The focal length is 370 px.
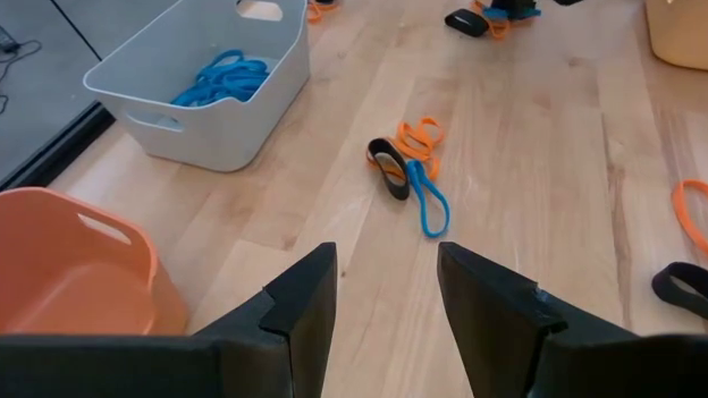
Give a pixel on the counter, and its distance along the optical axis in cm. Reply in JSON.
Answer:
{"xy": [532, 163], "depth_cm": 32.7}

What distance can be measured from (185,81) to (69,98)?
6.607ft

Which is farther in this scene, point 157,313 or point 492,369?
point 157,313

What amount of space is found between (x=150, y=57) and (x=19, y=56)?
2.652 metres

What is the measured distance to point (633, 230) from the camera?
280mm

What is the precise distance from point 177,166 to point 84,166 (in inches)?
3.81

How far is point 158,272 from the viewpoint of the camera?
201 mm

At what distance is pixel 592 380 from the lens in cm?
4.7

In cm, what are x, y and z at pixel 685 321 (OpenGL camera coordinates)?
(21.6, -8.0, -23.7)

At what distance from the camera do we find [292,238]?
29.4 cm

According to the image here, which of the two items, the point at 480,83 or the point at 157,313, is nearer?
the point at 157,313

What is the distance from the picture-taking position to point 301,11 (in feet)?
1.257

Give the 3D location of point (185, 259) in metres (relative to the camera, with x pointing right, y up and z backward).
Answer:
(-0.132, -0.047, -0.287)

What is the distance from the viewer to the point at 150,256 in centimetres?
19.9

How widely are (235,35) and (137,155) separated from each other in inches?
7.21

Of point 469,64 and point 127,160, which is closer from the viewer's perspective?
point 127,160

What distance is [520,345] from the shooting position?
0.209 ft

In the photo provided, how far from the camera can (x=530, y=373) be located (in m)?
0.061
